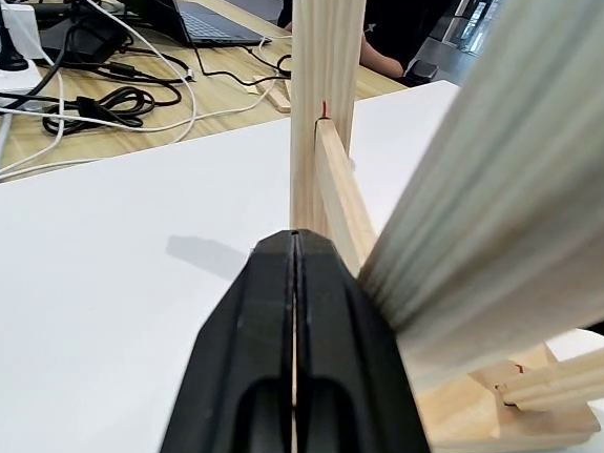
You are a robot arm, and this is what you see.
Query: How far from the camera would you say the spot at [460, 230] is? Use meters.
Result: 0.062 meters
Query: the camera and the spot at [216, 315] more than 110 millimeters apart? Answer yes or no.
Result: no
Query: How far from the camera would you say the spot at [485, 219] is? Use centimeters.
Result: 5.8 centimeters
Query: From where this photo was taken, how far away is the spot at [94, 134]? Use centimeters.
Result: 37.6 centimeters
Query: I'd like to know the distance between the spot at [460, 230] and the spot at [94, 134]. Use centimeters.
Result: 43.3 centimeters
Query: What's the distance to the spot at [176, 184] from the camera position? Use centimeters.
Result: 33.2 centimeters
